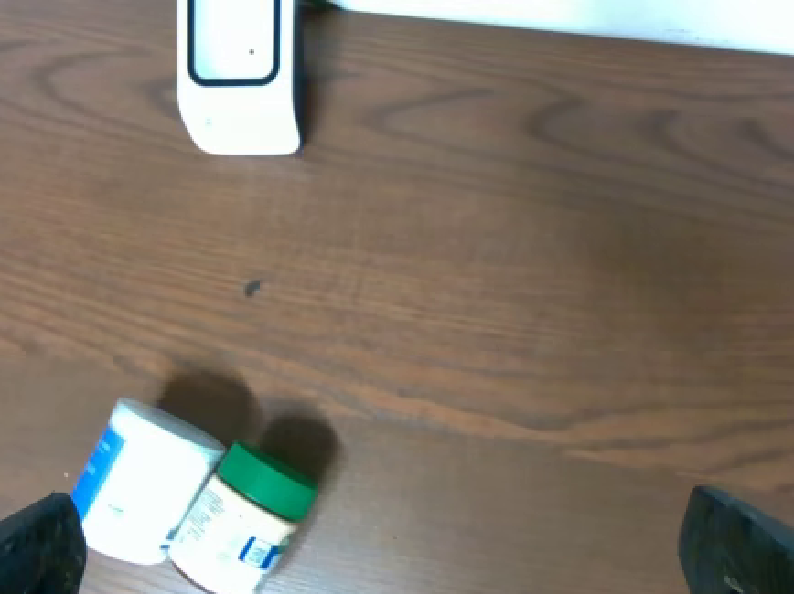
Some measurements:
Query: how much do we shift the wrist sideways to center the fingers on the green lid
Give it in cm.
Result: left 7.7
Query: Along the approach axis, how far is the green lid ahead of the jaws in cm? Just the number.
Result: 23.3
